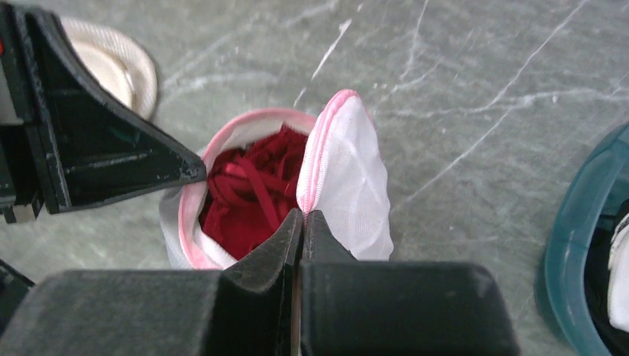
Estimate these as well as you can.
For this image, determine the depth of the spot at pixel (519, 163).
13.6 inches
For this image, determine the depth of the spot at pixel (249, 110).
14.3 inches
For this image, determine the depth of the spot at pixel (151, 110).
14.1 inches
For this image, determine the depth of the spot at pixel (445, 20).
15.9 inches
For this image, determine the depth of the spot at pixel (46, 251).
12.5 inches
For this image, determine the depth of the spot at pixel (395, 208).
13.0 inches
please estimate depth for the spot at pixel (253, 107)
14.4 inches
